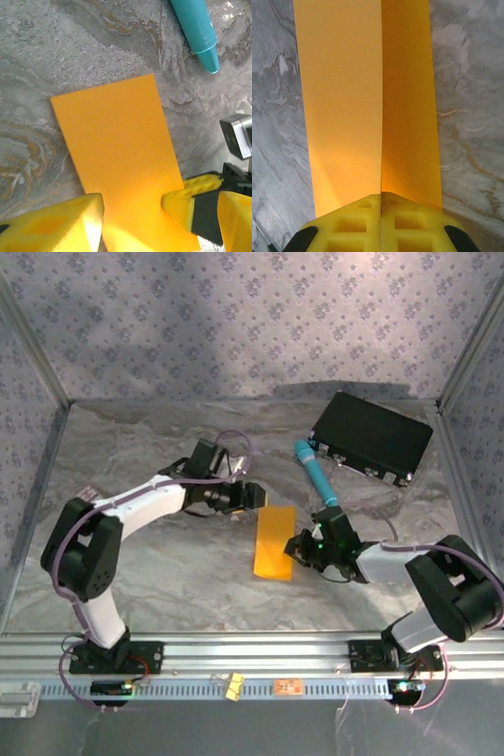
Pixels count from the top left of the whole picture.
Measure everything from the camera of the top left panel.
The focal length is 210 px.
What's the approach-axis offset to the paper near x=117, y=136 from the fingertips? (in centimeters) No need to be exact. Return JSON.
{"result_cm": 9}
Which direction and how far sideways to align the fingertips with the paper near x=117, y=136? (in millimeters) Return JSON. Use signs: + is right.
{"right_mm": -37}
